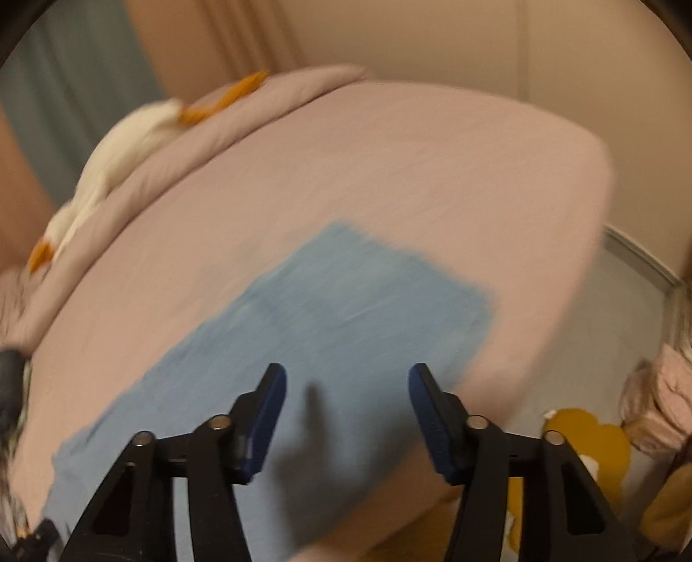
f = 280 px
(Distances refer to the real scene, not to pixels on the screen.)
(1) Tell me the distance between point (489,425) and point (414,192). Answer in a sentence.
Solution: It comes to 0.212 m.
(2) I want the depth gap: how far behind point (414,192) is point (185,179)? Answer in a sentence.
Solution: Point (185,179) is 0.263 m farther back.
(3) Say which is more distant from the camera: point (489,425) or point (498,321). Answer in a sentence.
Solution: Point (498,321) is more distant.
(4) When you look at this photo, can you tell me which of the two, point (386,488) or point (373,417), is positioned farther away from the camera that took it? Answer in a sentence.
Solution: The farther one is point (373,417).
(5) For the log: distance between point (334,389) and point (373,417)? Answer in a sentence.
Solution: I'd say 0.028 m.
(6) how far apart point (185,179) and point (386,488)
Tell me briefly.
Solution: Just about 0.627 m.
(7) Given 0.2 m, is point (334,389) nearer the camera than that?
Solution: yes
